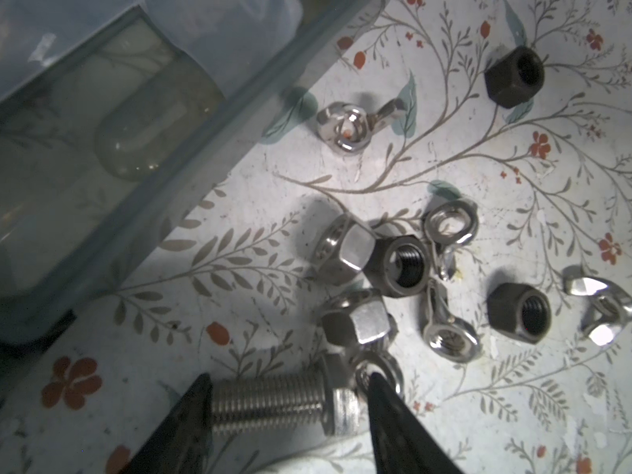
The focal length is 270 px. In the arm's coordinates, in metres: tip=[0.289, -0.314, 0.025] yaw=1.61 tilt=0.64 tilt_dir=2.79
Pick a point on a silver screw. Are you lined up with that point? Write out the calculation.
Silver screw: at (271, 400)
Spot straight below the gripper: (289, 387)
Gap right in the image ~ -0.007 m
Gap up in the image ~ -0.002 m
Image right, in the arm's axes = (cos(yaw), sin(yaw)) = (cos(1.61), sin(1.61)) = (-0.039, 0.999)
Image up, in the arm's axes = (-sin(yaw), cos(yaw)) = (-0.999, -0.039)
Move = gap right * image right + gap up * image up = -0.007 * (-0.039, 0.999) + (-0.002) * (-0.999, -0.039) = (0.002, -0.007) m
New position = tip + move = (0.289, -0.314) + (0.002, -0.007) = (0.291, -0.321) m
Length of the move = sqrt(0.002**2 + (-0.007)**2) = 0.007 m
Lined up (within 0.02 m)? 0.007 < 0.02, so yes
